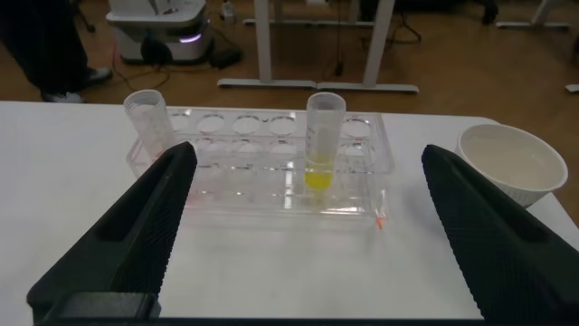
**Can I get the width of the yellow tube at x=323, y=140? Round it.**
My estimate is 3 centimetres.

